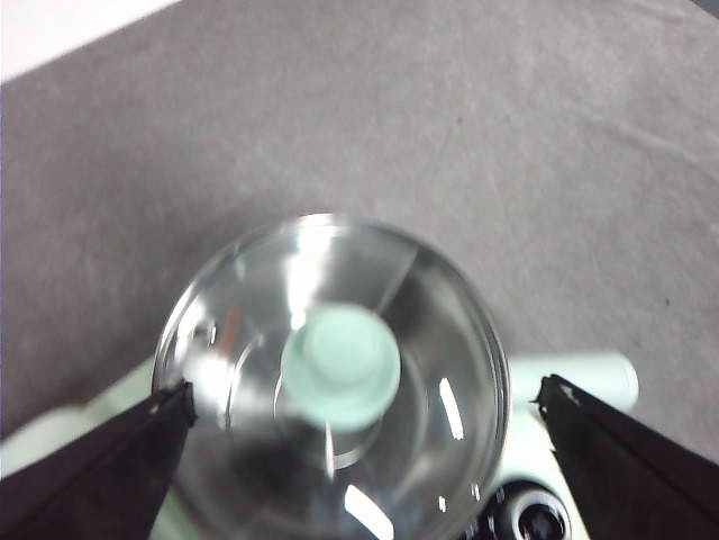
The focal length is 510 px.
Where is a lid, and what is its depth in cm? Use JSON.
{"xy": [338, 353], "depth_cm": 19.3}
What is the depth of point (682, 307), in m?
0.433
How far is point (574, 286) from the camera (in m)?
0.430
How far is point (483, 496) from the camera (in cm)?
21.4
